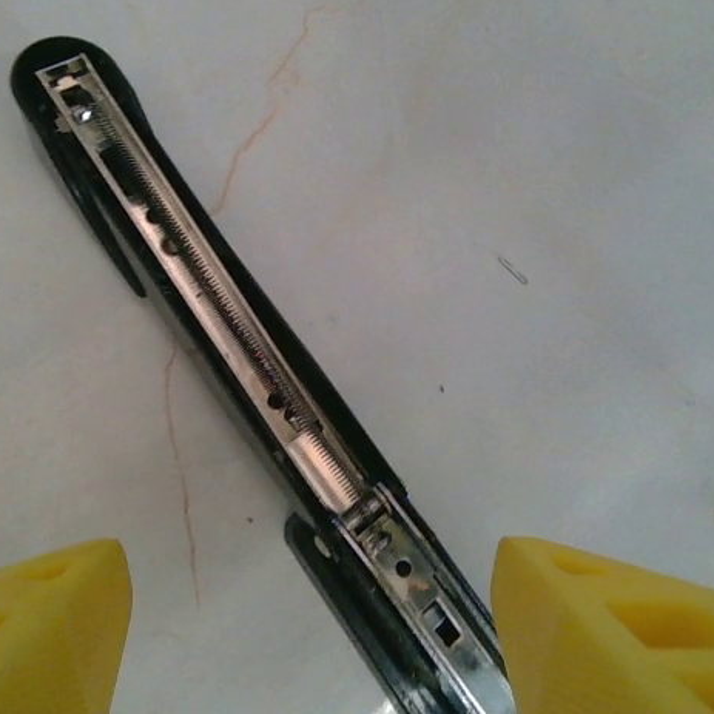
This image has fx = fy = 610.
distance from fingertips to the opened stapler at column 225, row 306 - 0.07 metres
